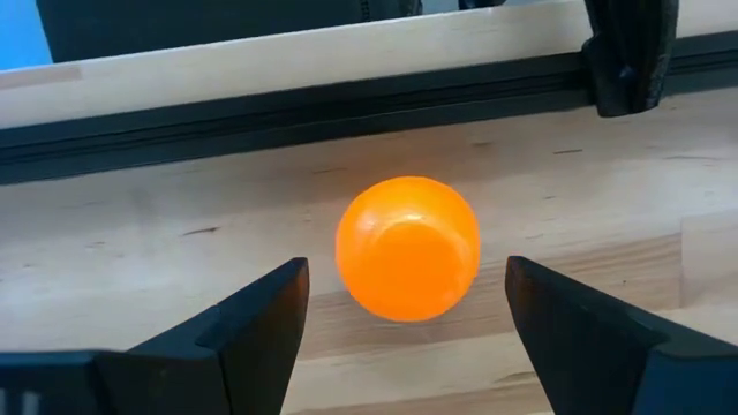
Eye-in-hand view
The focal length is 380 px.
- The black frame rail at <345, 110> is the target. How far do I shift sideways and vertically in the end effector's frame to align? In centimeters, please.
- Move 2 centimeters left and 4 centimeters up.
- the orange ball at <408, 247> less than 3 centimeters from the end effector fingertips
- yes
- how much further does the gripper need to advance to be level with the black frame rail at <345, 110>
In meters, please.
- 0.05 meters or so.
